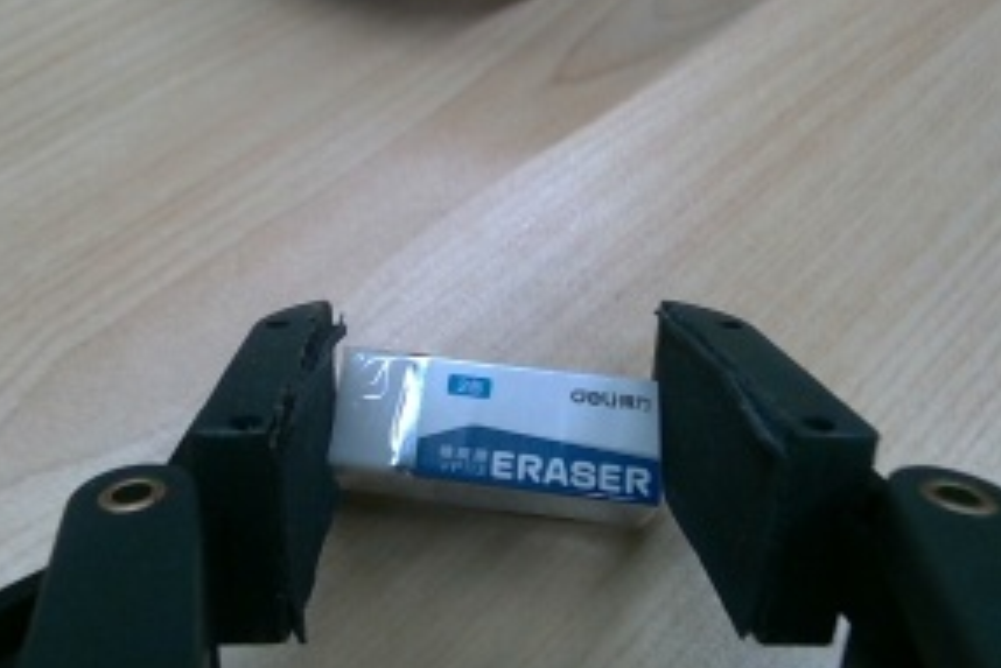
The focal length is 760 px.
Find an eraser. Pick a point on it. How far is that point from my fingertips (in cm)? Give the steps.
Where the fingertips would meet: pixel (485, 369), depth ≈ 11.4 cm
Eraser: pixel (495, 435), depth ≈ 9.0 cm
Ahead = object depth − fingertip depth = 9.0 − 11.4 = -2.4 cm
Right of the fingertips ≈ -0.1 cm
Down from the fingertips ≈ 0.6 cm
Straight-line distance = √(ahead² + right² + down²) = √((-2.4)² + (-0.1)² + 0.6²) = 2.5 cm
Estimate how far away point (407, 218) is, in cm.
13.7
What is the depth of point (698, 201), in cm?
13.9
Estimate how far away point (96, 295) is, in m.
0.129
